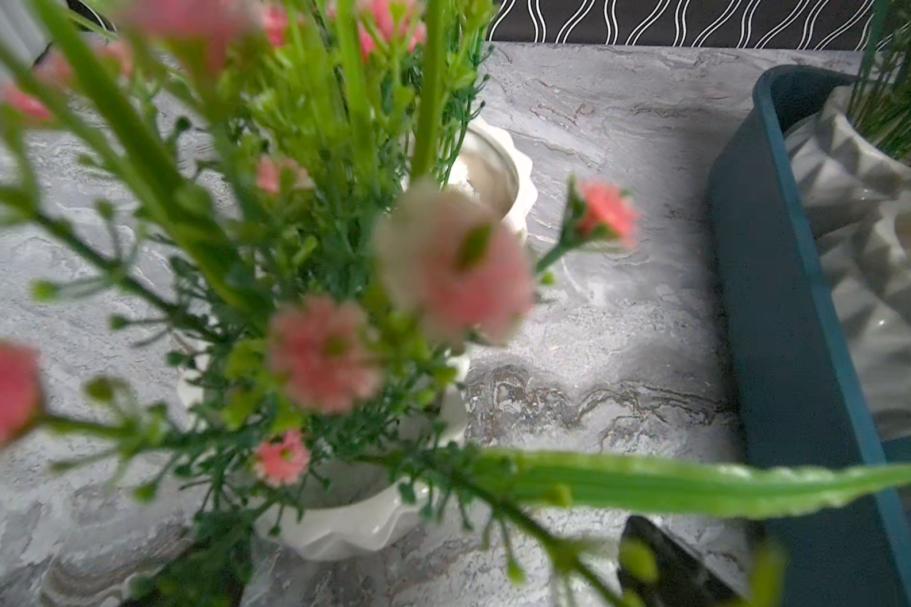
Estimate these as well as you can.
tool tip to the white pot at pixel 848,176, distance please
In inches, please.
About 10.6 inches.
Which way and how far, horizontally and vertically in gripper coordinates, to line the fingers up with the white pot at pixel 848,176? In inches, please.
Right: 8.4 inches / up: 2.5 inches.
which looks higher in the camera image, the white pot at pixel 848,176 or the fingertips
The white pot at pixel 848,176.
